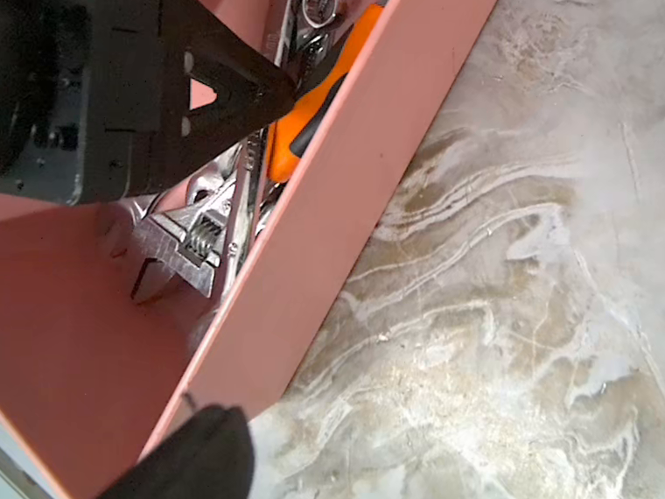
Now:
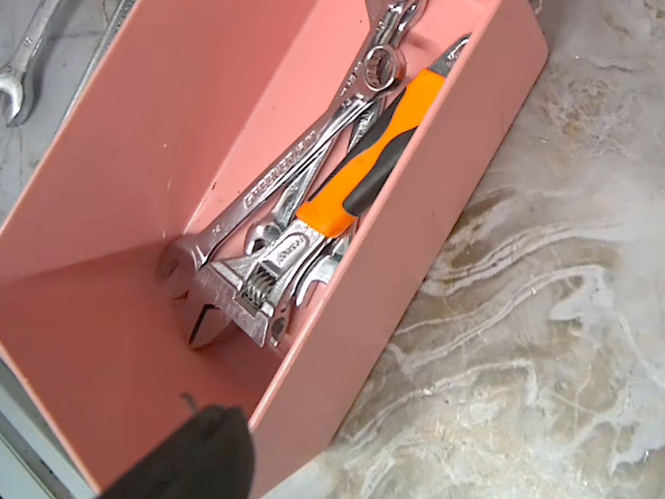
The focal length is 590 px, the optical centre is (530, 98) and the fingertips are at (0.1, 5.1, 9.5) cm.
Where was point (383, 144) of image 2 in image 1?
[329, 85]
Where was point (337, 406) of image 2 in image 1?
[289, 357]
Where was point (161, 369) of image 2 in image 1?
[102, 329]
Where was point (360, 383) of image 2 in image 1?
[313, 332]
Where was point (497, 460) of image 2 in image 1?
[455, 400]
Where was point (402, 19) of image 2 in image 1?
out of view
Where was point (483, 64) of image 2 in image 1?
out of view
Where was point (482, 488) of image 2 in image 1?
[440, 428]
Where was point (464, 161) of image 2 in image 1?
[412, 101]
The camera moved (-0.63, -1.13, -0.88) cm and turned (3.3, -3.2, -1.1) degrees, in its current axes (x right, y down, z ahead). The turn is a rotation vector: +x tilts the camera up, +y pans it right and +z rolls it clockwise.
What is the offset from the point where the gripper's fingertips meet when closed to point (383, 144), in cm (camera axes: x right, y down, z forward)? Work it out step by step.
In image 1: (329, 85)
Lens distortion: small, but non-square pixels can throw off triangulation
Depth by eye ≈ 27.4 cm
Right of the camera = (x − centre x) × depth ÷ focal length = (383 − 530) × 27.4 ÷ 590 = -6.8 cm
Down from the camera = (y − centre y) × depth ÷ focal length = (144 − 98) × 27.4 ÷ 590 = 2.1 cm
From the fingertips = (right, down, depth) − fingertips = (-6.8, 2.1, 27.4) − (0.1, 5.1, 9.5) = (-6.9, -3.0, 17.9) cm
Between the fingers? no
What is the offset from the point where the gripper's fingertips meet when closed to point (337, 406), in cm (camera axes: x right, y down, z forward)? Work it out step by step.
In image 1: (289, 357)
Lens distortion: small
Without the rotation = (289, 357) rotated by (-3.3, 3.2, 1.1) degrees = (316, 388)
Shift in x = 316 − 337 = -21 px
Pixels from centre = 316 − 530 = -214 px
Depth = (focal length × move right − pixels from centre × move ahead) ÷ shift = (590 × (-0.63) − (-214) × (-0.88)) ÷ (-21) = (-371.7 − 188.32) ÷ (-21) = -560.02 ÷ (-21) = 26.7 cm
Right of the camera ≈ -8.7 cm
Down from the camera ≈ 13.0 cm
From the fingertips = (right, down, depth) − fingertips = (-8.7, 13.0, 26.7) − (0.1, 5.1, 9.5) = (-8.8, 7.9, 17.2) cm
Between the fingers? no
